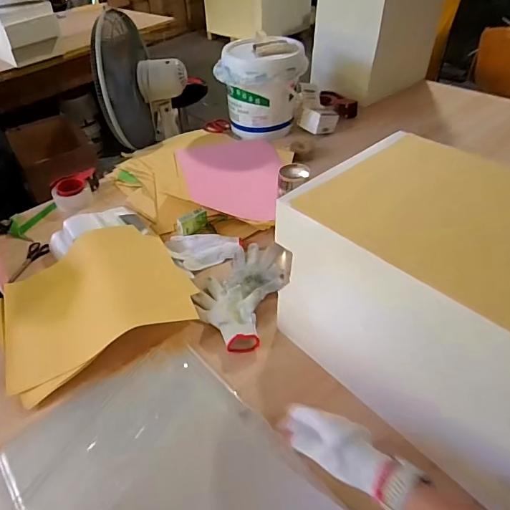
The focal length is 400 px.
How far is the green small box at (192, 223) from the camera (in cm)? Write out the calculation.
Endpoints: (176, 222), (208, 222)
Actual span ≈ 7.7 cm
Apparent span = 208 − 176 = 32 px
Distance = focal length × actual span / apparent span = 400 × 7.7 / 32 = 96.2 cm
